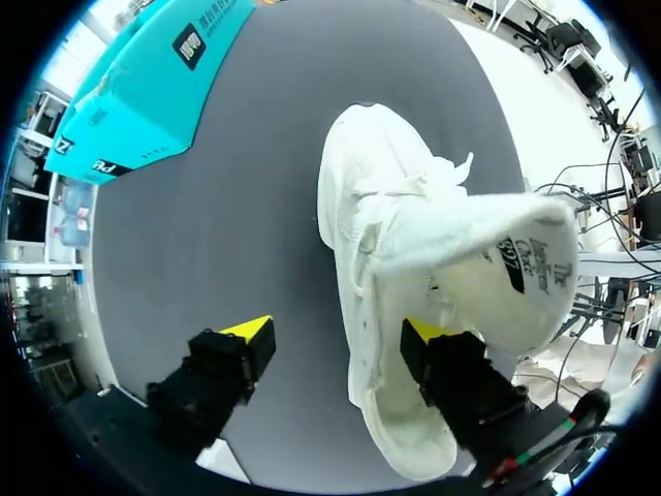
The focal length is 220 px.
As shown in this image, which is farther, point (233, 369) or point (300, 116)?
point (300, 116)

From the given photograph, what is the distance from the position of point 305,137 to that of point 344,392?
0.259m

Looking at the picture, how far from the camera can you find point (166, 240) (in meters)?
0.196

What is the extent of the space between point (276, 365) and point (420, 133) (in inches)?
10.95

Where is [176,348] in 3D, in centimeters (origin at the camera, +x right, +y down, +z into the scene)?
(-20.1, 13.4, 18.8)

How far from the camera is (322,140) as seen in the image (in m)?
0.197

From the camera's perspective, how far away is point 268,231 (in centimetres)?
19.3

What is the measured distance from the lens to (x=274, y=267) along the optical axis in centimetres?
19.1

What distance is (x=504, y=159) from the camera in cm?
19.3

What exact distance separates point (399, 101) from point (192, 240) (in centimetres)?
27.0

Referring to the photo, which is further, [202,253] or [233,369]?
[202,253]

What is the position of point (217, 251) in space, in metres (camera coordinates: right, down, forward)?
(-0.120, 0.011, 0.193)

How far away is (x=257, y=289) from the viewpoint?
19.0 cm

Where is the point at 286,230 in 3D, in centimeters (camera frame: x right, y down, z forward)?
(-4.7, -0.9, 19.3)

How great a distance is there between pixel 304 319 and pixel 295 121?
197mm

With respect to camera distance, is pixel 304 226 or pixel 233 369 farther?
pixel 304 226

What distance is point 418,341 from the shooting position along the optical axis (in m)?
0.086

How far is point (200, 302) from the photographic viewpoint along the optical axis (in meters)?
0.191

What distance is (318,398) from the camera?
0.182 m

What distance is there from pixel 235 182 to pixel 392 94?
19.5cm

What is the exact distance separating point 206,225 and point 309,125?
14.8 centimetres
